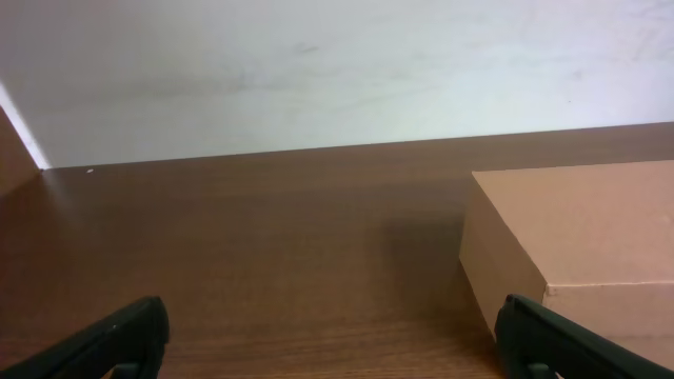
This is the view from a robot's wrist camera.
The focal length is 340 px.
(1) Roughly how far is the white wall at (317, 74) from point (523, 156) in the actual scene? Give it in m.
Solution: approx 0.358 m
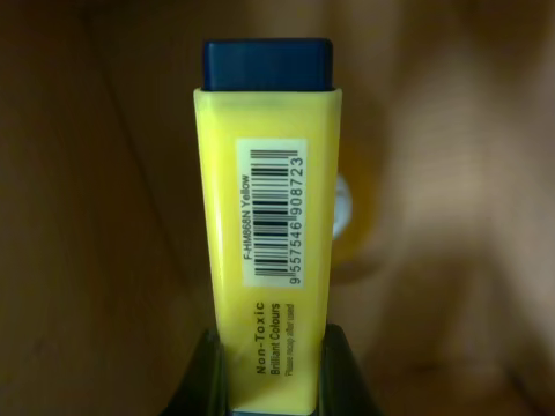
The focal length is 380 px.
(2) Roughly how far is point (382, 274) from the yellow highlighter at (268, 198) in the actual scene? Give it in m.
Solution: approx 0.114 m
